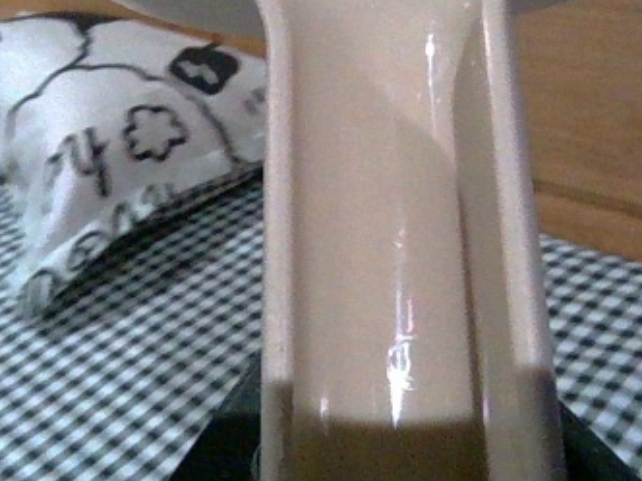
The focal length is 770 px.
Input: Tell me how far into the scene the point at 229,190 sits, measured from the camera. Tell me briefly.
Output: Estimated at 0.838m.
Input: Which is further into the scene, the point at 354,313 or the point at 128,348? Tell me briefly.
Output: The point at 128,348, by depth.
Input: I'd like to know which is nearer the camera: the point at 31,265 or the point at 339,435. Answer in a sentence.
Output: The nearer one is the point at 339,435.
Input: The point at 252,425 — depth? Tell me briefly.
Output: Roughly 0.088m from the viewpoint.
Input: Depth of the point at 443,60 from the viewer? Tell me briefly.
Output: Roughly 0.104m from the viewpoint.
